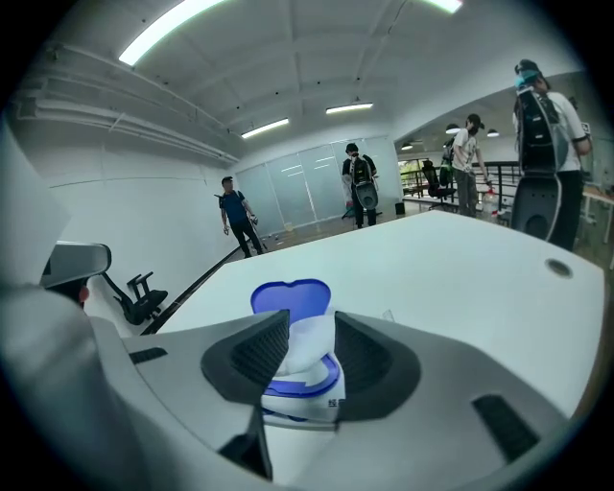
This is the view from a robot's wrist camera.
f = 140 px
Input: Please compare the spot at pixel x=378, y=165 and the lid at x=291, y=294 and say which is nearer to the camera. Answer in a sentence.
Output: Of the lid at x=291, y=294 and the spot at pixel x=378, y=165, the one nearer the lens is the lid at x=291, y=294.
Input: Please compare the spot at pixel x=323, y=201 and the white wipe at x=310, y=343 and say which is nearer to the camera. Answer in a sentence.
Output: Of the white wipe at x=310, y=343 and the spot at pixel x=323, y=201, the one nearer the lens is the white wipe at x=310, y=343.
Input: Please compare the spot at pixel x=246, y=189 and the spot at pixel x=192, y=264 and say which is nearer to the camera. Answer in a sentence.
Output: Of the spot at pixel x=192, y=264 and the spot at pixel x=246, y=189, the one nearer the lens is the spot at pixel x=192, y=264.
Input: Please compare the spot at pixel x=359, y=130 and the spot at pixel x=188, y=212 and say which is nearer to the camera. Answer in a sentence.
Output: Of the spot at pixel x=188, y=212 and the spot at pixel x=359, y=130, the one nearer the lens is the spot at pixel x=188, y=212.
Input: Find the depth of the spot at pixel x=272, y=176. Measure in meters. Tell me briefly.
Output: The spot at pixel x=272, y=176 sits 4.26 m from the camera.
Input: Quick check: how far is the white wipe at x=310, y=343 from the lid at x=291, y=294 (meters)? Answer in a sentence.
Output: As the crow flies, the white wipe at x=310, y=343 to the lid at x=291, y=294 is 0.07 m.
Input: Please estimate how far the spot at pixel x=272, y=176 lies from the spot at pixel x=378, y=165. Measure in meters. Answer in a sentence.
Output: Measured point to point, the spot at pixel x=272, y=176 and the spot at pixel x=378, y=165 are 3.38 m apart.
